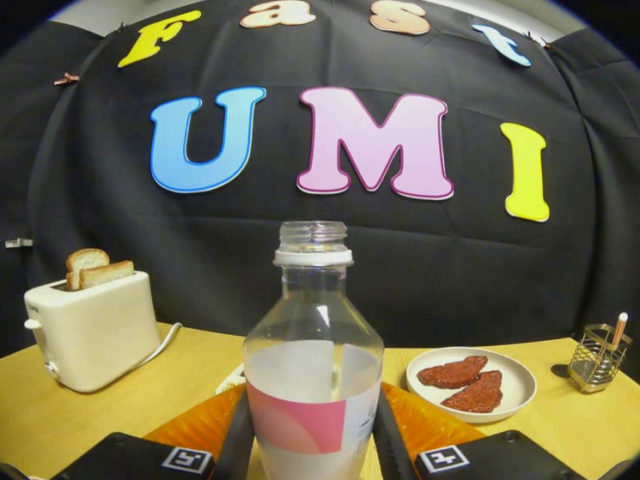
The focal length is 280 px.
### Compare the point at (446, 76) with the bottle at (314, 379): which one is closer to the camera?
That would be the bottle at (314, 379).

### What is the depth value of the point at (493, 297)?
It's about 56.6 cm away.

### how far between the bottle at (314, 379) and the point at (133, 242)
Around 74.1 cm.

